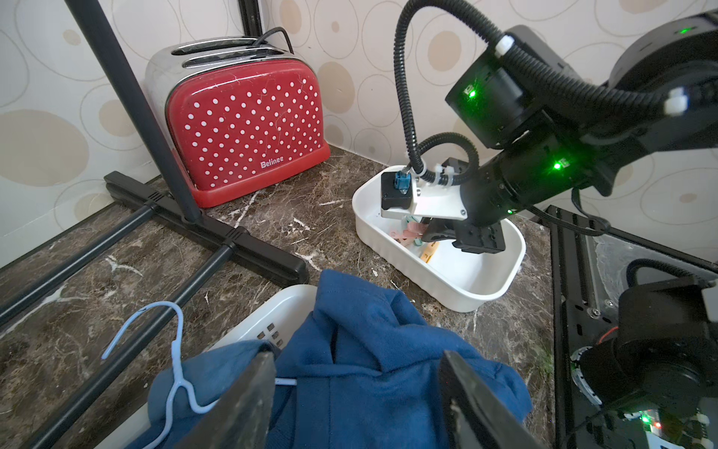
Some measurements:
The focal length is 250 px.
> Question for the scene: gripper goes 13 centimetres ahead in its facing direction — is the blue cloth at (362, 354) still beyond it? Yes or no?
No.
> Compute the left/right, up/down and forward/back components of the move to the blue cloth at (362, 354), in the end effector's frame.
0.5 centimetres to the right, 7.5 centimetres down, 6.2 centimetres forward.
